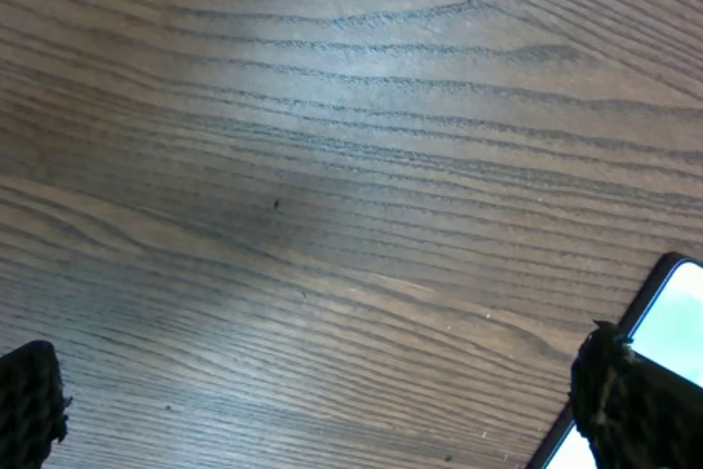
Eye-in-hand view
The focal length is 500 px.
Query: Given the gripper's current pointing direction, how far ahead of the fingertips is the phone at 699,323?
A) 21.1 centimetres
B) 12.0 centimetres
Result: B) 12.0 centimetres
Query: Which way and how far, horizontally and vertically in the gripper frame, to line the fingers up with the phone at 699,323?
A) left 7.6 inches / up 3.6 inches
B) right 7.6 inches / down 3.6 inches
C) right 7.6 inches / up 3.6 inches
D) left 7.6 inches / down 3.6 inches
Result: B) right 7.6 inches / down 3.6 inches
